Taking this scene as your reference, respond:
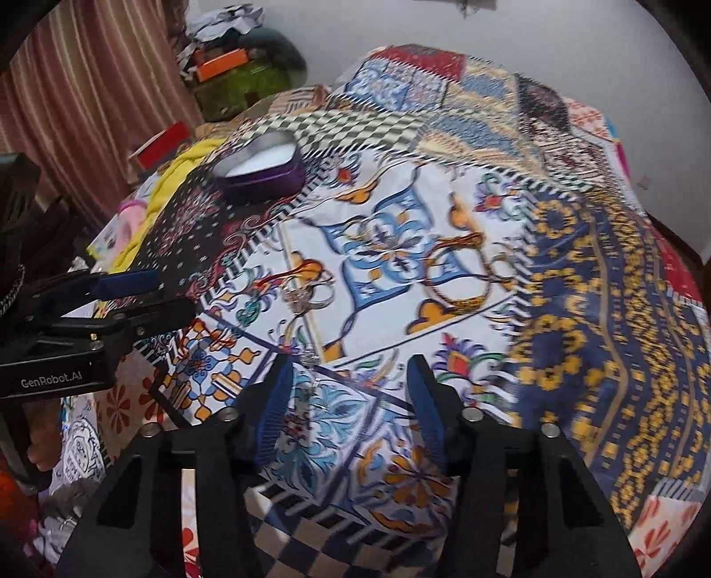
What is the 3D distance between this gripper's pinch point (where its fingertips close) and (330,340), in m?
0.030

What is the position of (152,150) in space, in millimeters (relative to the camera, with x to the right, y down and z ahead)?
(-807, -597, 810)

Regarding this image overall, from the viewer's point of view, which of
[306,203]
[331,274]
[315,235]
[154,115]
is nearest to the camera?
[331,274]

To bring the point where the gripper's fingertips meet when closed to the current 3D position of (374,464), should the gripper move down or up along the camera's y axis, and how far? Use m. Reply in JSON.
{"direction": "down", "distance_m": 0.044}

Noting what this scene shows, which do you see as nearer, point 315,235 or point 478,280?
point 478,280

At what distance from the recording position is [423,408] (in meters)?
0.093

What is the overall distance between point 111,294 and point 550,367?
267 millimetres

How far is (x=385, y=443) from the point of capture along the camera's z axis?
0.392 ft

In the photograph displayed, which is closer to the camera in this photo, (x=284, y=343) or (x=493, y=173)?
(x=284, y=343)

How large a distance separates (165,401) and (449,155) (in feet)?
0.994

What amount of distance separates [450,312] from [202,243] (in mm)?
206

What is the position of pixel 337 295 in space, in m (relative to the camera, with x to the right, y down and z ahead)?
(-0.005, 0.001, 0.175)

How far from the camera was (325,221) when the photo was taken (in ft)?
0.708

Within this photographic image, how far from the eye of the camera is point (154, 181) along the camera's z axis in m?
0.626

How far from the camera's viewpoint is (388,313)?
0.536 ft

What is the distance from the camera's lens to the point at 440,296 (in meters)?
0.168

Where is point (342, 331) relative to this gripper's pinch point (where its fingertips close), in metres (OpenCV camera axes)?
(-0.003, -0.015, 0.030)

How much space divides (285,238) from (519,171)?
215 millimetres

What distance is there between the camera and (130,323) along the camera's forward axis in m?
0.100

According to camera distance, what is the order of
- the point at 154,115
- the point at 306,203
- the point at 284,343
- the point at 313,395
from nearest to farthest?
the point at 313,395, the point at 284,343, the point at 306,203, the point at 154,115

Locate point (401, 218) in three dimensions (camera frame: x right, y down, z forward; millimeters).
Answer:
(43, -59, 206)

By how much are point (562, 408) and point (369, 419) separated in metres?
0.094

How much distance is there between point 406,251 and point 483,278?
0.059 metres

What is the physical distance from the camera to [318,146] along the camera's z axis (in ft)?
0.905

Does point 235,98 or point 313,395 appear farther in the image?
point 235,98

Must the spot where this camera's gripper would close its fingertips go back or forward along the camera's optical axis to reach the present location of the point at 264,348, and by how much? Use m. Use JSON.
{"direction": "forward", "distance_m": 0.028}

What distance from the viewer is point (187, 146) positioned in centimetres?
73.6
